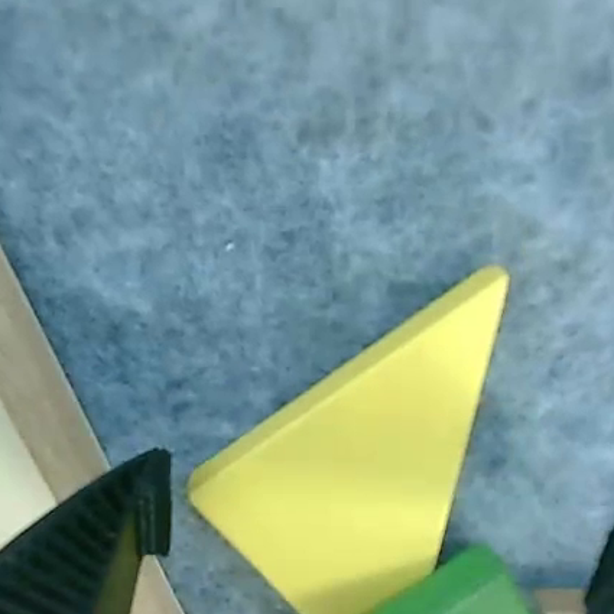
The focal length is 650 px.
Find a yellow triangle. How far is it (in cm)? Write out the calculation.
Pixel: (333, 494)
Edges: (336, 370), (446, 524)
Apparent size = sqrt((446 - 336)^2 + (524 - 370)^2) = 189 px
True size ≈ 3.5 cm
Depth = focal length * true size / apparent size = 650 * 3.5 / 189 = 12.0 cm
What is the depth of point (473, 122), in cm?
10.4
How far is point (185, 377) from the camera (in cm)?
12.2
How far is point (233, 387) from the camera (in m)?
0.122
